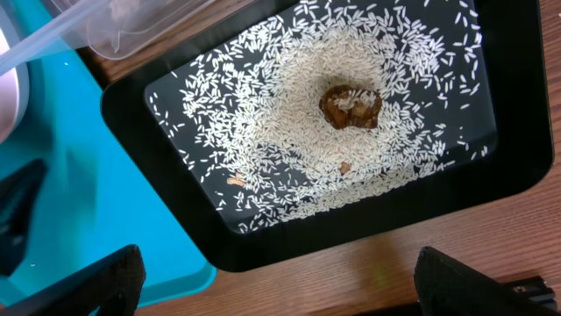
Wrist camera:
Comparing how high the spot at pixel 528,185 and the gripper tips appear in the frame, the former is higher.
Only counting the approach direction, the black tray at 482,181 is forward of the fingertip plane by 0.123 meters.
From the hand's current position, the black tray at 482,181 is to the right.
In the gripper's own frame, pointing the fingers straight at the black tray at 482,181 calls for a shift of 0.160 meters right and 0.039 meters down.
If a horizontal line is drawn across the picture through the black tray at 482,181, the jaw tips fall below it.
